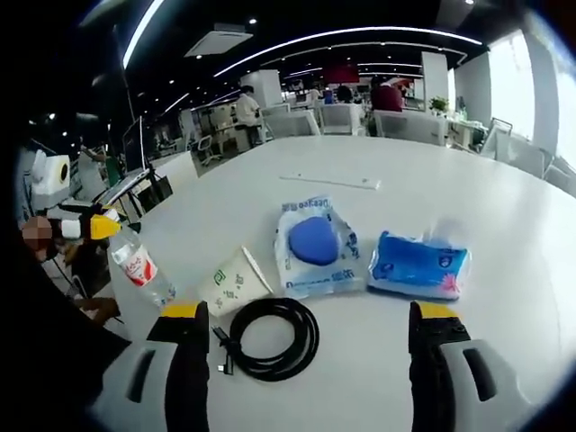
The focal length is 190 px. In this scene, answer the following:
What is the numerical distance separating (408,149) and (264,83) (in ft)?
15.579

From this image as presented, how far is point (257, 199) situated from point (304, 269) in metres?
0.289

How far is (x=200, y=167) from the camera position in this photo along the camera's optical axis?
12.432 feet

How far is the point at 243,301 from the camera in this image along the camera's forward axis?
21.5 cm

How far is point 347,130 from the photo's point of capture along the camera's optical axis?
2276 millimetres

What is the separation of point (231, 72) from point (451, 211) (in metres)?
6.469

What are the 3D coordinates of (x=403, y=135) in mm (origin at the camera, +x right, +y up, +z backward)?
(598, 507, -940)

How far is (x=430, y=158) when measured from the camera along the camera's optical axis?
2.010 ft

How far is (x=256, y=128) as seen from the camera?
3639 millimetres

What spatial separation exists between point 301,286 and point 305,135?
111.8cm

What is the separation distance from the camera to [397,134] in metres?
0.965

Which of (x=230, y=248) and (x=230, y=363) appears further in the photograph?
(x=230, y=248)

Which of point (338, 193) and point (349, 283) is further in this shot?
point (338, 193)

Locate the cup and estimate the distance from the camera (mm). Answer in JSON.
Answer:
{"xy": [232, 282], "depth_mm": 210}

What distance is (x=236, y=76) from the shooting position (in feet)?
14.314

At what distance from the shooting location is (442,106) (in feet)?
6.886

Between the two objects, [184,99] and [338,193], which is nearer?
[338,193]

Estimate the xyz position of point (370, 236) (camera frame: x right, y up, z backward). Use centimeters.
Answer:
(11.8, -2.8, -32.1)

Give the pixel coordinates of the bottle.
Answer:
[139,268]
